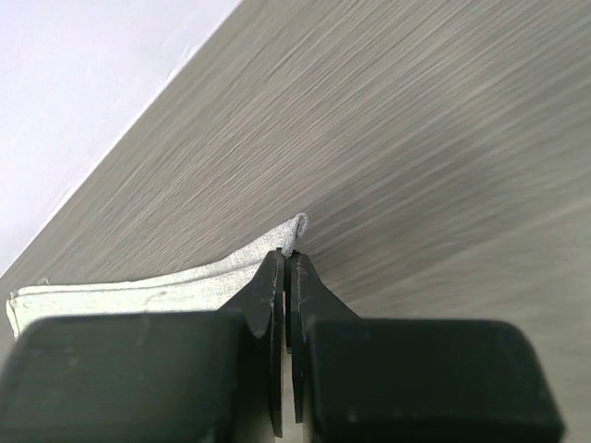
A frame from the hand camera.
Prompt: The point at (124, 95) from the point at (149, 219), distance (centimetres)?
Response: 9.6 cm.

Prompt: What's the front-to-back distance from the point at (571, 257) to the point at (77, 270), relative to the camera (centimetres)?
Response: 22.2 cm.

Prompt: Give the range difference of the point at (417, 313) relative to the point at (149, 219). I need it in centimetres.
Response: -12.1 cm.

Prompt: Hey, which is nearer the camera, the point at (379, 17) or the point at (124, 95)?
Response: The point at (379, 17).

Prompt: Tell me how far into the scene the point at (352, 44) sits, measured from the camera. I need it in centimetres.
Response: 18.6 cm.

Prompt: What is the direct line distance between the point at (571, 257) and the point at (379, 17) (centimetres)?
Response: 13.7 cm.

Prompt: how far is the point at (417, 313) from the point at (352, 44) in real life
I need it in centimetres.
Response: 13.8 cm.

